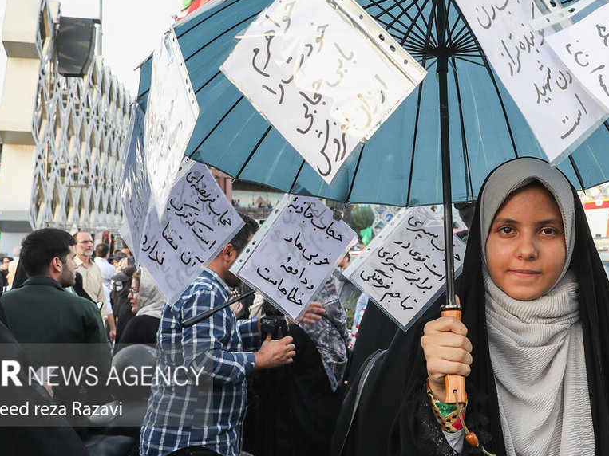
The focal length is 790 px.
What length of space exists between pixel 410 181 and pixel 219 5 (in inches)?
51.3

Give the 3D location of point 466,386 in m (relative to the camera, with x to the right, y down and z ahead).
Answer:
(0.38, 0.37, 1.85)

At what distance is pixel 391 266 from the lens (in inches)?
127

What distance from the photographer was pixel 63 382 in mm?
5243

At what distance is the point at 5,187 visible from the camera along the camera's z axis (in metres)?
30.9

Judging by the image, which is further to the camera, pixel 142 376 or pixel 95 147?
pixel 95 147

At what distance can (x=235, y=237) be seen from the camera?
406 centimetres

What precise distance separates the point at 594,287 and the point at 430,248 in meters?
1.30

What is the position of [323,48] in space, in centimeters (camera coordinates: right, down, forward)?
(5, -43, 190)

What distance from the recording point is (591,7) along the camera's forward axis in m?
2.24

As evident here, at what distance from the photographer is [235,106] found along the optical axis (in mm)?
3024

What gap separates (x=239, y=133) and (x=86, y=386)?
9.64 ft

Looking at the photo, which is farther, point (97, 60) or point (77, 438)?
point (97, 60)

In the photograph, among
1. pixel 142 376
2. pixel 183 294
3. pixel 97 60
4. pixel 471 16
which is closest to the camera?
pixel 471 16

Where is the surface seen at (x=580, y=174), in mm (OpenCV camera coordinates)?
(1071, -205, 3015)

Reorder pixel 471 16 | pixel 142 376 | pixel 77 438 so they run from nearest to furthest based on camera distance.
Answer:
pixel 471 16 < pixel 77 438 < pixel 142 376

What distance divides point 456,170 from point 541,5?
1.39 metres

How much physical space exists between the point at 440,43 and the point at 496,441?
1.39 m

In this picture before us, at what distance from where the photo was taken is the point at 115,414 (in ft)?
14.2

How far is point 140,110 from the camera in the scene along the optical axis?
2.87 metres

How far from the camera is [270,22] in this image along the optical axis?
189 cm

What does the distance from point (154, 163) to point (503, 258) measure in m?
0.99
